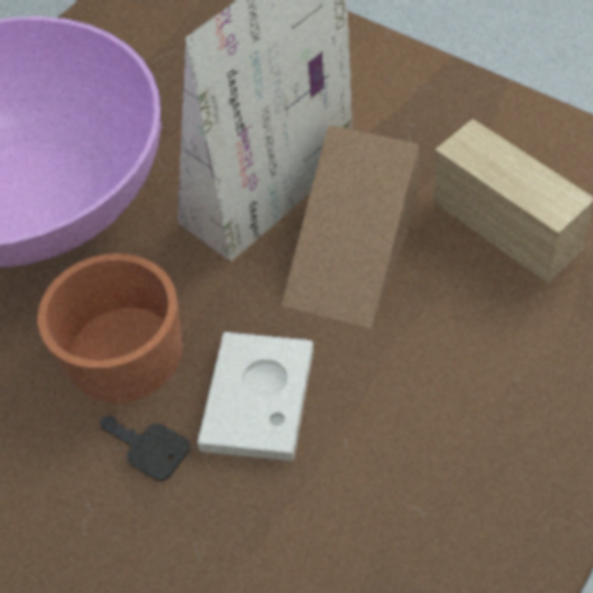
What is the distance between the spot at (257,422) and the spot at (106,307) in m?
0.121
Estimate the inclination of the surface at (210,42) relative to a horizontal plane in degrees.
90
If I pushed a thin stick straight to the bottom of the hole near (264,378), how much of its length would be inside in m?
0.006
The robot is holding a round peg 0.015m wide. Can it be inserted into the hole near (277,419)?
nope
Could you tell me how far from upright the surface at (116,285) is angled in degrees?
5
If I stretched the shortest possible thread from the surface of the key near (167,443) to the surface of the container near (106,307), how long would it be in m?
0.009
